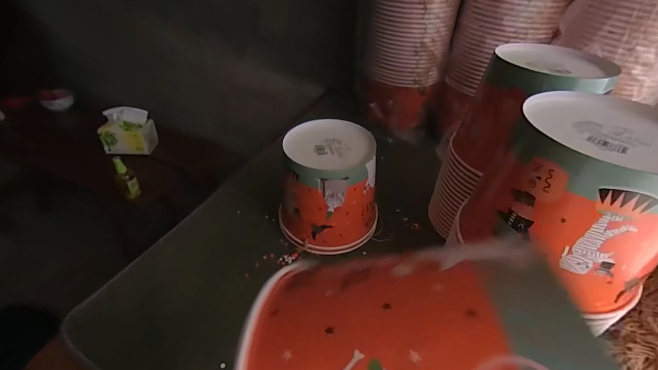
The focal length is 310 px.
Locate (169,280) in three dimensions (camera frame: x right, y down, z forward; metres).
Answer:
(-0.231, 0.138, 0.454)

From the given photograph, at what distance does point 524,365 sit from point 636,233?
0.610 ft

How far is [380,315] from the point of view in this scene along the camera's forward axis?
0.133 metres

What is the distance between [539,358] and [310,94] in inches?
35.63

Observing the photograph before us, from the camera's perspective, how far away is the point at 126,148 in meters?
0.982

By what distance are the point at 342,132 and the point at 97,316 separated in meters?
0.400

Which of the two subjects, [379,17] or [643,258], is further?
[379,17]

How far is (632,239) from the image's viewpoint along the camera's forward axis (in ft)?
0.721

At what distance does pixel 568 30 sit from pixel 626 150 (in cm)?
34.2

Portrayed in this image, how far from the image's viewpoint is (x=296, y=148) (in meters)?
0.439

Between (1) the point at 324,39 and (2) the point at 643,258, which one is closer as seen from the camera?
(2) the point at 643,258

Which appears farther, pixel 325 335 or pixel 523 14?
pixel 523 14

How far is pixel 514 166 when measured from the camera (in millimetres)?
264

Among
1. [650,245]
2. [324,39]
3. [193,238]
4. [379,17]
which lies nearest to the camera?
[650,245]

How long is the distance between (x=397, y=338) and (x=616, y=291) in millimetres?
239

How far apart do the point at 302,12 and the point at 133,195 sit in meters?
0.679

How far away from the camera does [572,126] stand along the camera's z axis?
0.260m

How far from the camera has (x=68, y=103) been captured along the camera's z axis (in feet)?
4.079

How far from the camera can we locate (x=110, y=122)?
0.955 meters

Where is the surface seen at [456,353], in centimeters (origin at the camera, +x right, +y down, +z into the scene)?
(4.6, 6.1, 11.4)

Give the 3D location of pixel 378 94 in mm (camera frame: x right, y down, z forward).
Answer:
(108, -199, 687)

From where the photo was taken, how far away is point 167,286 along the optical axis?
45.1cm

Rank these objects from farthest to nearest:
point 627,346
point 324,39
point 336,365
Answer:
point 324,39 → point 627,346 → point 336,365
